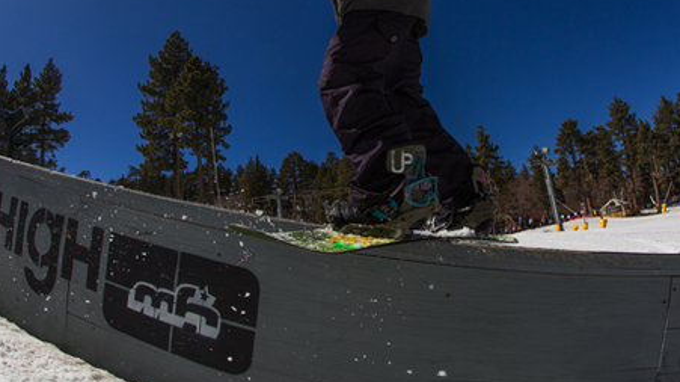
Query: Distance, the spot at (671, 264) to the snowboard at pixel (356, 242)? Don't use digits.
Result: one hundred seven centimetres
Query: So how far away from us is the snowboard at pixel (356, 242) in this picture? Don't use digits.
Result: one hundred eighty-three centimetres
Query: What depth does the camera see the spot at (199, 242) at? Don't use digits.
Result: one hundred ninety-five centimetres
